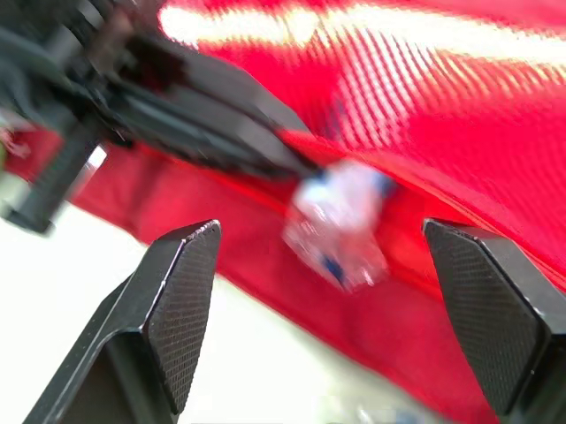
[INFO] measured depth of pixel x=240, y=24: 0.154 m
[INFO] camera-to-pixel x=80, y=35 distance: 0.091 m
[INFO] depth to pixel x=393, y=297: 0.112 m
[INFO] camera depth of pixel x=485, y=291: 0.070 m
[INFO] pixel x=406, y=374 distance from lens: 0.106 m
